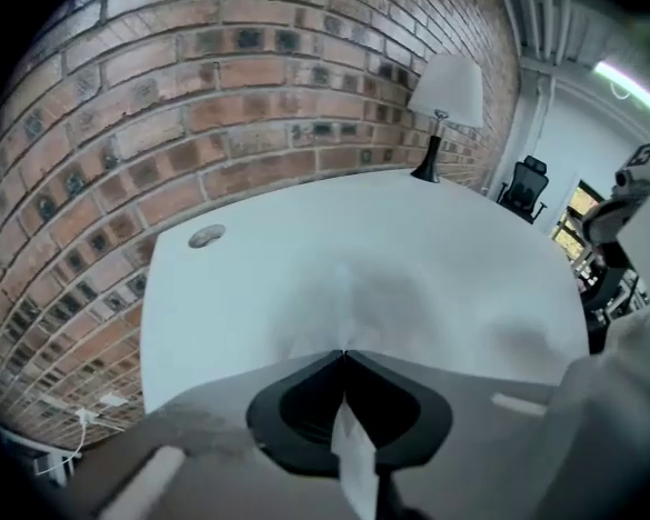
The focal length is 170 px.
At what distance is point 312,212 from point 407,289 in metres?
0.18

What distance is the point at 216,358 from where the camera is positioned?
4.12 inches

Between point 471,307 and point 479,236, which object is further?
point 479,236

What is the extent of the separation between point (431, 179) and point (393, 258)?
42.9 centimetres

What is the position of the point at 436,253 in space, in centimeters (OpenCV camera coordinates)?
(14.1, -0.9, 18.7)

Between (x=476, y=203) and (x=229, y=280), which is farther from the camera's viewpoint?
(x=476, y=203)

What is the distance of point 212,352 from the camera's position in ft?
0.35

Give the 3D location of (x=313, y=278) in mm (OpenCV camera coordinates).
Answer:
(-11, 18, 162)

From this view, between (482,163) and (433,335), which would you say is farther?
(482,163)

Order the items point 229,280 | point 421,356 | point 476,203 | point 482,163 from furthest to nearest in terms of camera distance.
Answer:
point 482,163, point 476,203, point 229,280, point 421,356

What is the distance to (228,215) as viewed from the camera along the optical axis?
0.873ft

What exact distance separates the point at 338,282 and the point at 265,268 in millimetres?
78

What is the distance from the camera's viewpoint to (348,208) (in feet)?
0.90

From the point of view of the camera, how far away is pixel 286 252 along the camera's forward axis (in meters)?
0.19

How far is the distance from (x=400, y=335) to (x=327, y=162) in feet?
1.28

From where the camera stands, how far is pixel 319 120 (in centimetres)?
29.9

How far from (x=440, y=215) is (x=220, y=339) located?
367 mm

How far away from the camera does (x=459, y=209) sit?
296 millimetres

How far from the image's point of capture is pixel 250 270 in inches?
6.73

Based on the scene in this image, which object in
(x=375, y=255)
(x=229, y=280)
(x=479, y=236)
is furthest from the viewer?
(x=479, y=236)

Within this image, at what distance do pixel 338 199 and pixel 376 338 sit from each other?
0.814 ft

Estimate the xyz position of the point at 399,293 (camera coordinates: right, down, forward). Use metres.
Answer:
(0.069, 0.032, 0.145)

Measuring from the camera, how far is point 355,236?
0.21 meters
